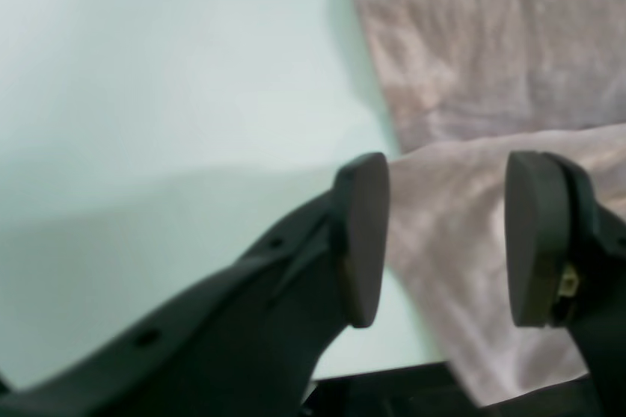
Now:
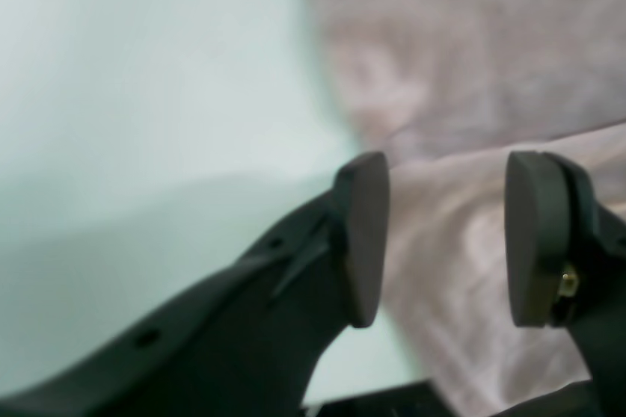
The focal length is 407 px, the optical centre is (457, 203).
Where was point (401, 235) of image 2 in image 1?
[428, 212]
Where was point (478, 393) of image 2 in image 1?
[494, 377]
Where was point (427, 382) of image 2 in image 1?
[444, 362]
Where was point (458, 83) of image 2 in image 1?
[494, 68]
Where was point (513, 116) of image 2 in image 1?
[545, 103]
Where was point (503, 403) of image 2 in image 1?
[518, 388]
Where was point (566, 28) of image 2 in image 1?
[602, 21]
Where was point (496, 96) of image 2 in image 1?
[529, 83]
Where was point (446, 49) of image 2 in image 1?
[486, 35]
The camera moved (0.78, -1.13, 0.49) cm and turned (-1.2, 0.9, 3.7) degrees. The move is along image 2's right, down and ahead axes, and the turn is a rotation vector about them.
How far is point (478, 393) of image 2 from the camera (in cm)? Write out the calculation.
Same point in image 1: (494, 377)
Lens distortion: small
With the camera's turn undone = (494, 377) rotated by (1.2, -0.9, -3.7) degrees = (498, 364)
Parallax in y = 364 - 393 = -29 px
Pixels from centre = 364 - 203 = 161 px
Depth = (focal length * move down - pixels from centre * move ahead) / parallax = (407 * (-1.13) - 161 * 0.49) / (-29) = (-459.91 - 78.89) / (-29) = -538.8 / (-29) = 18.6 cm
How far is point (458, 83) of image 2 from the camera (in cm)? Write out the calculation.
Same point in image 1: (494, 68)
Lens distortion: small
With the camera's turn undone = (494, 68) rotated by (1.2, -0.9, -3.7) degrees = (479, 57)
Parallax in y = 57 - 83 = -26 px
Pixels from centre = 57 - 203 = -146 px
Depth = (focal length * move down - pixels from centre * move ahead) / parallax = (407 * (-1.13) - (-146) * 0.49) / (-26) = (-459.91 - (-71.54)) / (-26) = -388.37 / (-26) = 14.9 cm
